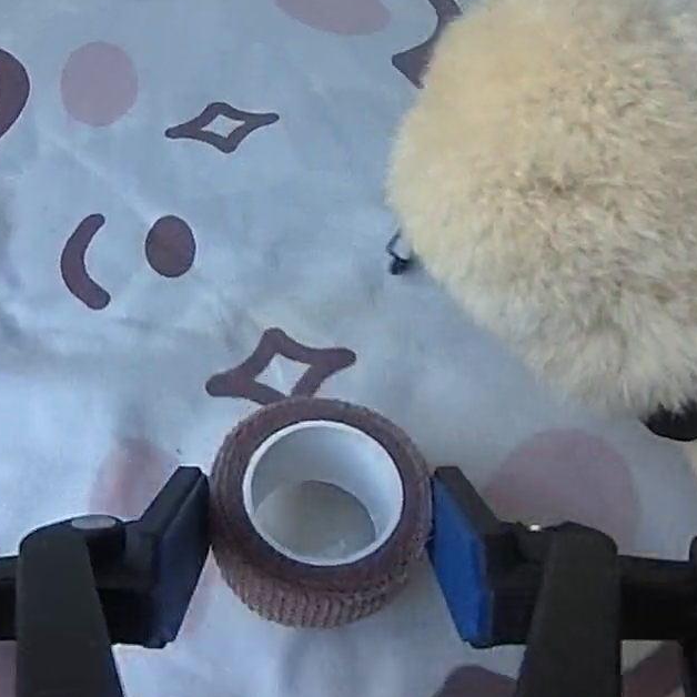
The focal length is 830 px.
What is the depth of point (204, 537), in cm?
13.7
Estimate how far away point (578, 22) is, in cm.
12.8
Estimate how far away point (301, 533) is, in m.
0.158
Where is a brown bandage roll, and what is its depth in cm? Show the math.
Location: (317, 490)
Endpoints: (320, 400), (320, 627)
Apparent span = 627 - 400 = 227 px
Actual span ~ 4.1 cm
Depth = focal length * actual span / apparent span = 830 * 4.1 / 227 = 15.0 cm
